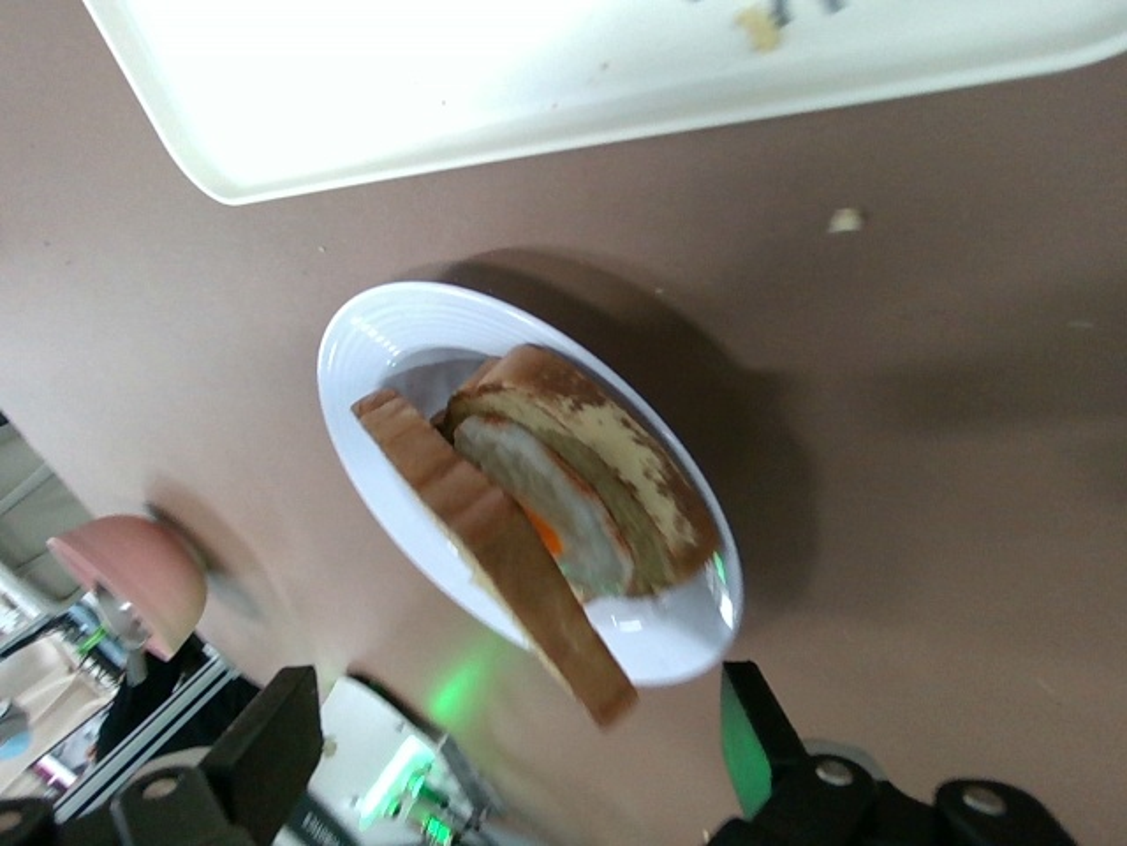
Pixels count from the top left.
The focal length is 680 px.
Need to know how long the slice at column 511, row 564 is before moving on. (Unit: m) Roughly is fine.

around 0.15 meters

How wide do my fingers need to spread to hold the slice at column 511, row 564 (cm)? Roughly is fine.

around 2 centimeters

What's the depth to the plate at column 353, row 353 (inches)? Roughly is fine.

around 12 inches

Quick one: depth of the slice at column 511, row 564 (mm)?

around 214 millimeters

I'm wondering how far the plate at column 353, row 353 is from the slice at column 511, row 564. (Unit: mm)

around 138 millimeters

